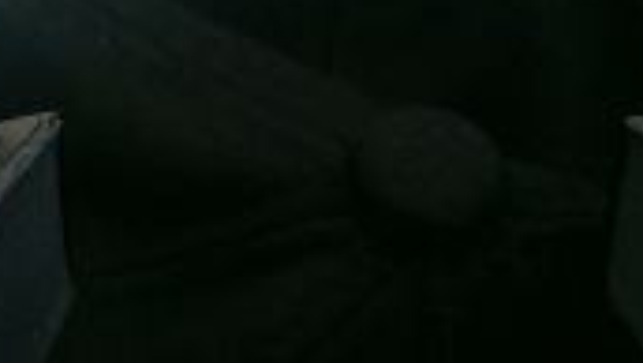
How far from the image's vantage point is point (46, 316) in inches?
3.53

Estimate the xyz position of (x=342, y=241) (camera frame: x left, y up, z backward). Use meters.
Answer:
(-0.002, -0.006, -0.086)

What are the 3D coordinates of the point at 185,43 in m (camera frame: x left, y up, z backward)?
(0.018, 0.018, -0.103)

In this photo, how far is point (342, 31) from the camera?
0.133 m

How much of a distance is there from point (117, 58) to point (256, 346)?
0.042m

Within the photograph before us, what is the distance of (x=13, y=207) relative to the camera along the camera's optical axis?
0.081 m

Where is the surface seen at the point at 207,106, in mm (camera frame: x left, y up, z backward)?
(14, 9, -97)

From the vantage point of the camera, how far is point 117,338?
0.300 feet

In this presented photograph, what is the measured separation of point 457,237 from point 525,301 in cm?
1.0

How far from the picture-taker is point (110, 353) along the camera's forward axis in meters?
0.091

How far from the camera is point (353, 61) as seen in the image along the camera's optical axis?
13.2 centimetres

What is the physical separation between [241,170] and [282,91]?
23 millimetres

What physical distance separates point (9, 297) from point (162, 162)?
0.024 meters

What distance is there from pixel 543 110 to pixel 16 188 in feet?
0.223

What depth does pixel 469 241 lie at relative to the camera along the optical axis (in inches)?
3.85

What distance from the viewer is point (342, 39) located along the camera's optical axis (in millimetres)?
133

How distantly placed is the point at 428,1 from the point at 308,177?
5.7 cm

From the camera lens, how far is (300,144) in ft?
0.333
